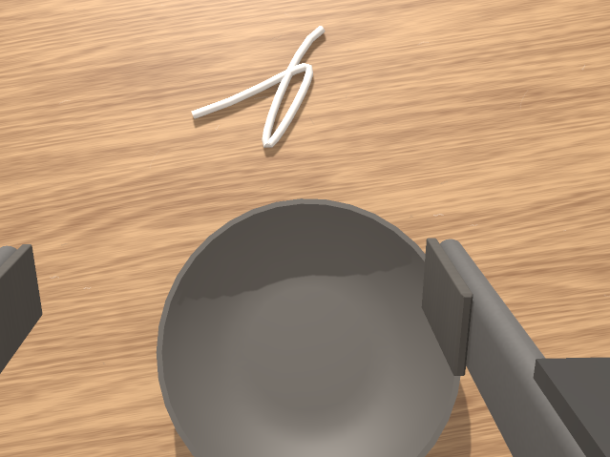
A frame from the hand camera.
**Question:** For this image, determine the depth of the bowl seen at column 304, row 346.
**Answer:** approx. 14.2 inches

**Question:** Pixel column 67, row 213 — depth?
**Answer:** approx. 15.1 inches

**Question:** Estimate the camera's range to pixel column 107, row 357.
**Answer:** approx. 14.3 inches

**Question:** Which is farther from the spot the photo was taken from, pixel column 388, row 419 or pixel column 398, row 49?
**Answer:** pixel column 398, row 49

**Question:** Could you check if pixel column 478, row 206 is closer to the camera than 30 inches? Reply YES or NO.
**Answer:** YES

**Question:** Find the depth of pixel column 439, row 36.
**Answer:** approx. 15.9 inches

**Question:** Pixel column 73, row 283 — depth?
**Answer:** approx. 14.7 inches

